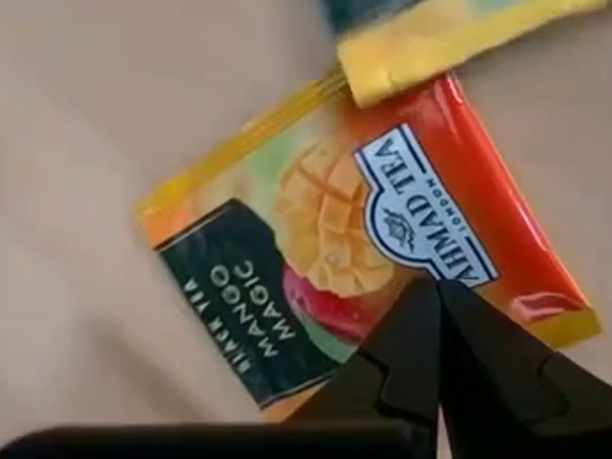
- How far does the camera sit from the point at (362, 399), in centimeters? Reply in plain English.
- 6.3 centimetres or so.
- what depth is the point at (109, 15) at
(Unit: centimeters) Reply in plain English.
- That's 11.1 centimetres.
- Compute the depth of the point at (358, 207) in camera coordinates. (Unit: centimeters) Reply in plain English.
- It's about 10.3 centimetres away.
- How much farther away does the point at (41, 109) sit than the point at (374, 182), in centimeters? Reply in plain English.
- 2.4 centimetres more distance.
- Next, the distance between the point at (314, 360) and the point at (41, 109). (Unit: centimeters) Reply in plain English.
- It comes to 7.5 centimetres.
